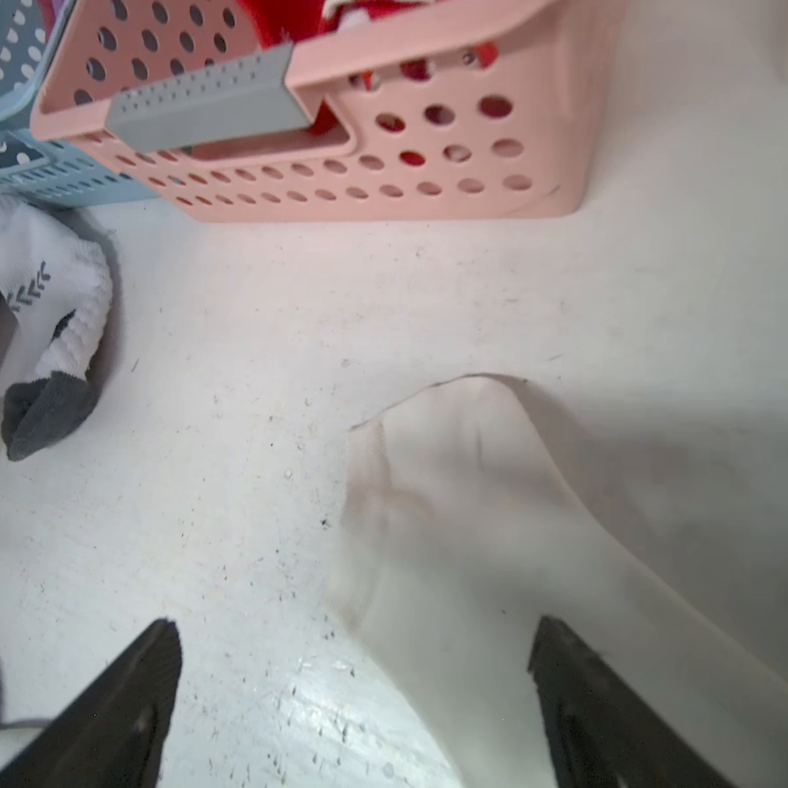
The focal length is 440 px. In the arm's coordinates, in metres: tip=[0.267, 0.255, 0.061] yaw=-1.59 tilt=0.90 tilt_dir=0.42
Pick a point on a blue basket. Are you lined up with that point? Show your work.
Blue basket: at (73, 182)
Spot straight below the gripper: (435, 613)
Offset right in the image ≈ -0.212 m
Offset up in the image ≈ 0.220 m
Image right, in the arm's axes = (cos(yaw), sin(yaw)) = (cos(-1.59), sin(-1.59)) = (-0.019, -1.000)
Image up, in the arm's axes = (-sin(yaw), cos(yaw)) = (1.000, -0.019)
Move = offset right · image right + offset up · image up = -0.212 · (-0.019, -1.000) + 0.220 · (1.000, -0.019) = (0.224, 0.208) m
New position = tip + move = (0.267, 0.255) + (0.224, 0.208) = (0.491, 0.463) m
Distance to move = √(0.224² + 0.208²) = 0.306 m
Lined up (within 0.02 m)? 0.306 ≥ 0.02, so no
